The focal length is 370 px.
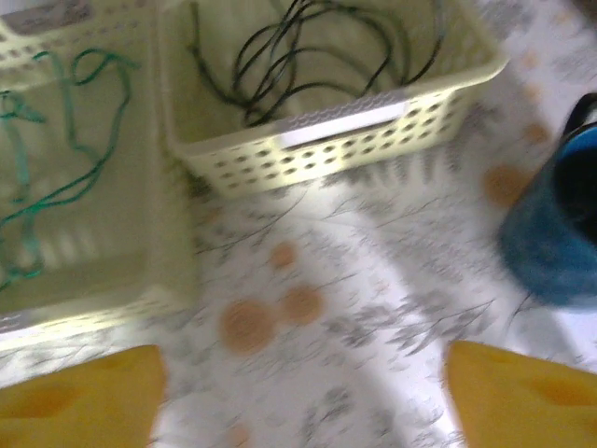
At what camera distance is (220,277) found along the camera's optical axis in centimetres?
26.5

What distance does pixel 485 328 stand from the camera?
23.0cm

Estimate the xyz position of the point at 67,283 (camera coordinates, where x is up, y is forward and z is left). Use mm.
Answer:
(-45, 274, 177)

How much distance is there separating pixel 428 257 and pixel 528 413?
7.77 inches

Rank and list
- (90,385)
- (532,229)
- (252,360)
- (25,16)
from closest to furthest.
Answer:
(90,385) < (532,229) < (252,360) < (25,16)

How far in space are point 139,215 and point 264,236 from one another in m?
0.104

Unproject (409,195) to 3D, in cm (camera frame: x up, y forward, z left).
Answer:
(2.1, 27.4, -8.1)

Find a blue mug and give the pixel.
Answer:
(550, 243)

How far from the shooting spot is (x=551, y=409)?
60 millimetres

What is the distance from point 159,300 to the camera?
8.64 inches

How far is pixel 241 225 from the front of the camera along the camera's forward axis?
0.281 meters

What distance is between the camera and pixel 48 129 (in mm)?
342

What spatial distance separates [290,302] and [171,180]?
0.379ft

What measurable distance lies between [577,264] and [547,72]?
0.694 feet

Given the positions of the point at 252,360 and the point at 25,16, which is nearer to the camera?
the point at 252,360

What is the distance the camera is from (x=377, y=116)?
213mm

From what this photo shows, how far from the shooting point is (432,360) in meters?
0.226

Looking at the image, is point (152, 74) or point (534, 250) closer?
point (534, 250)
